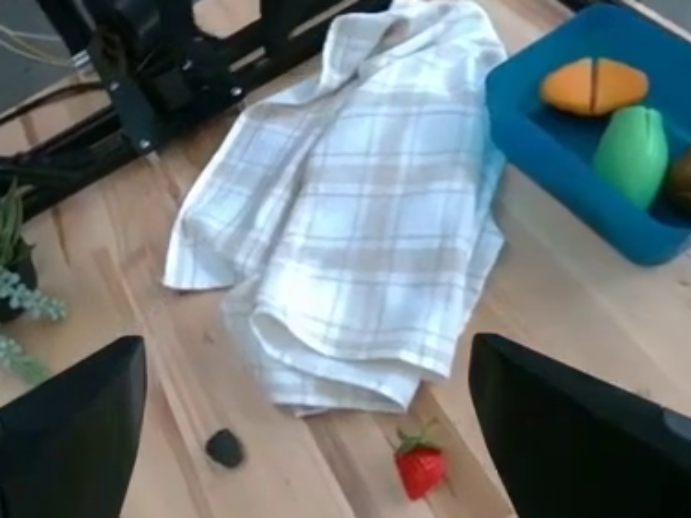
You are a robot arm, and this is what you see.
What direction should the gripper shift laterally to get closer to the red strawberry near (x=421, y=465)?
right
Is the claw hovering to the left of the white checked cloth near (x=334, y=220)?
yes
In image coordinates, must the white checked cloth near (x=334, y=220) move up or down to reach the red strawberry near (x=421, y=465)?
down
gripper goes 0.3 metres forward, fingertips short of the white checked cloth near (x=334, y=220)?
yes
